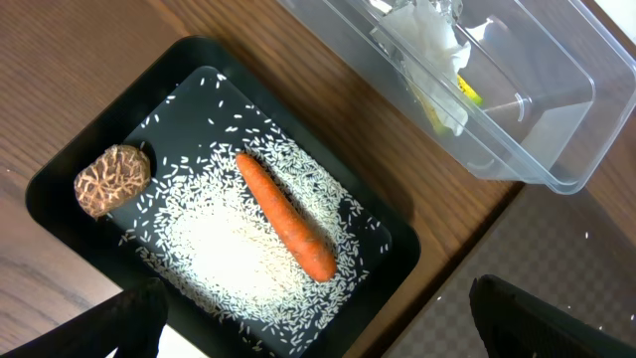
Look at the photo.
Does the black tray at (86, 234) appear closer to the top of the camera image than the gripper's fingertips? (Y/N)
Y
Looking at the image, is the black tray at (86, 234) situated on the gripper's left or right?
left
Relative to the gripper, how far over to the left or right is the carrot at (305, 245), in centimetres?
1.1 centimetres to the left
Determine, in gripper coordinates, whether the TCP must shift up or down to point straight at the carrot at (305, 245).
down
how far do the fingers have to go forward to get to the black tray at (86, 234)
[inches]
5.8 inches
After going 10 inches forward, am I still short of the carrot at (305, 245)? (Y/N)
N
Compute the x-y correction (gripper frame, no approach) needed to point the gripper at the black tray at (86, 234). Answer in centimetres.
19.2 centimetres to the left; 8.5 centimetres down
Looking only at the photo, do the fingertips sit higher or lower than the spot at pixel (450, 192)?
lower
